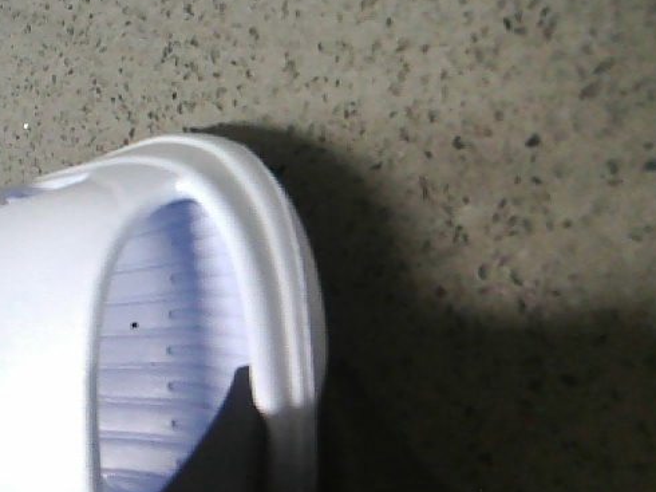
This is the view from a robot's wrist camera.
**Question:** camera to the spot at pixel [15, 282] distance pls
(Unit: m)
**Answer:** Approximately 0.128 m.

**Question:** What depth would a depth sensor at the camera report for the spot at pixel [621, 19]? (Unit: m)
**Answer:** Approximately 0.108 m.

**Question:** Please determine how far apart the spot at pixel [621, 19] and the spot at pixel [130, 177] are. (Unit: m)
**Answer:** Approximately 0.093 m.

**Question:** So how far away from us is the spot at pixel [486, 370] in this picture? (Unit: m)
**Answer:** Approximately 0.121 m.

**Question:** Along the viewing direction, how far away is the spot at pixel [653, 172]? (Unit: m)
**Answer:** Approximately 0.105 m.

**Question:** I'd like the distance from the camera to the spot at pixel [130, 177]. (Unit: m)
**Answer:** Approximately 0.131 m.

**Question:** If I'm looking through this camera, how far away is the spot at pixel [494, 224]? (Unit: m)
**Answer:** Approximately 0.120 m.

